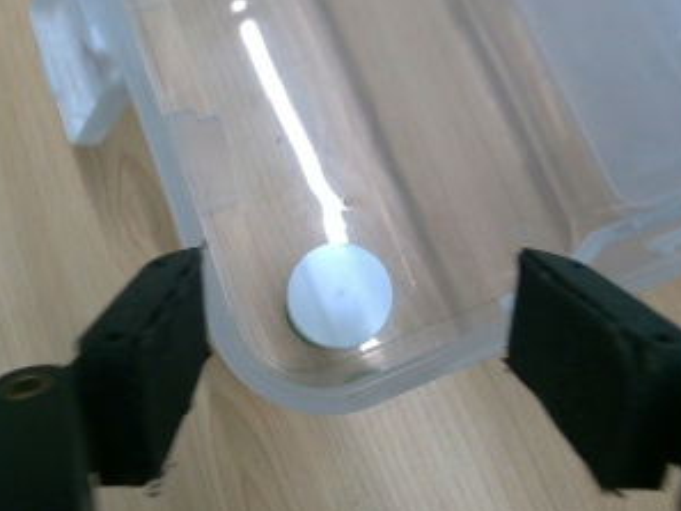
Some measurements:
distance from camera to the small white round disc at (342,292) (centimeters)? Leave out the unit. 18.9
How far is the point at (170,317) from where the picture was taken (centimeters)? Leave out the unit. 7.6
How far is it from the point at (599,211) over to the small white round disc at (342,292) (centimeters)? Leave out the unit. 16.4
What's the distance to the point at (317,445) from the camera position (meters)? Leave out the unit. 0.230
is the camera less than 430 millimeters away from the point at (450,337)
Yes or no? Yes.
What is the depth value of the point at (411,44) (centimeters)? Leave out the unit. 27.6
